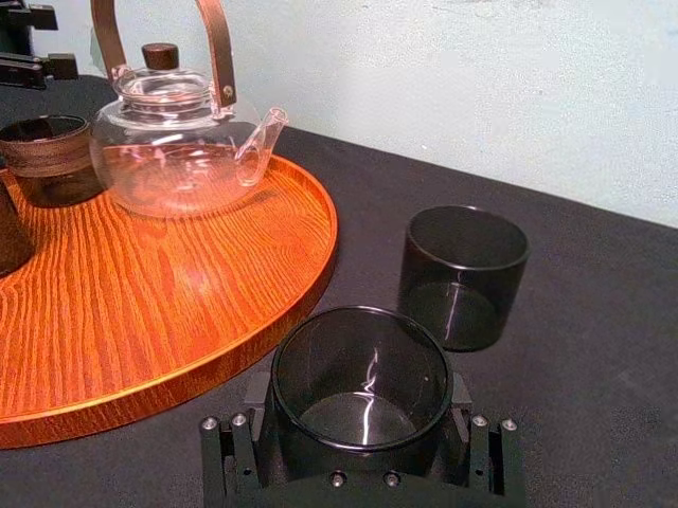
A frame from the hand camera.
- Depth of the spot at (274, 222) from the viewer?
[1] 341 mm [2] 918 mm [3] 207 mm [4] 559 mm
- 1
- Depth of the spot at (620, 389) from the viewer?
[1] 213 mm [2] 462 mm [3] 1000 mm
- 1
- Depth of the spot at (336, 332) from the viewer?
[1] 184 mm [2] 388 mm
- 1
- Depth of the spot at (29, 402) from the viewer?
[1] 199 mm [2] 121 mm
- 1
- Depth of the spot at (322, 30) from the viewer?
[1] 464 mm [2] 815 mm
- 1
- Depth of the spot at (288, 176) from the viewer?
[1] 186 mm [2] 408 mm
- 2
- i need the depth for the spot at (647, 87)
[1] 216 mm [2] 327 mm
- 2
